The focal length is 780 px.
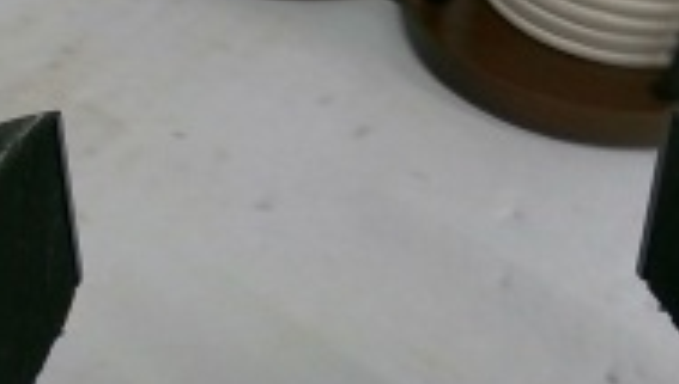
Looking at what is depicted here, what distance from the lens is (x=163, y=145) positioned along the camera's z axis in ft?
0.617

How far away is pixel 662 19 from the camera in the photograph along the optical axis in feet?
0.597

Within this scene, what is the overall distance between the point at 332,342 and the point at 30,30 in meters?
0.134

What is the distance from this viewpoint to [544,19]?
19.4 cm

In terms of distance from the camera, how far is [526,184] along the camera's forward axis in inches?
7.16

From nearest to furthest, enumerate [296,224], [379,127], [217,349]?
[217,349] → [296,224] → [379,127]

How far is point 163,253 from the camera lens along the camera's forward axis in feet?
0.545

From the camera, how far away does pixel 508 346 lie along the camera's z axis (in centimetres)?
15.3

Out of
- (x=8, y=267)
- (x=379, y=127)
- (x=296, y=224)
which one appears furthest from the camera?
(x=379, y=127)

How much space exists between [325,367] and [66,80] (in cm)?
10.9

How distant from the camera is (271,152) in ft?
0.615

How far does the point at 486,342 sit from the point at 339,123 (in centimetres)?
6.8

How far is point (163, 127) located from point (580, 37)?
4.09 inches

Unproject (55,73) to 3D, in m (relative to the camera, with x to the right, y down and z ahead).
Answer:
(-0.076, -0.032, 0.206)

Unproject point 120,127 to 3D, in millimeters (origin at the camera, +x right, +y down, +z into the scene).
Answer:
(-55, -16, 192)

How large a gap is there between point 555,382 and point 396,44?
0.345 ft

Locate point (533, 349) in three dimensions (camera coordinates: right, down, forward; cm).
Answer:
(3.7, 3.0, 15.2)

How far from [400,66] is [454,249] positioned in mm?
62

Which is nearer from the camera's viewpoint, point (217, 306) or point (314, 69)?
point (217, 306)

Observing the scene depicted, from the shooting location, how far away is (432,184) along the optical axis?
0.181 m

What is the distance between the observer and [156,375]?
0.480 ft

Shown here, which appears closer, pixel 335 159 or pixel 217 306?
pixel 217 306

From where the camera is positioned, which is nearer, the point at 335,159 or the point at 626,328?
the point at 626,328
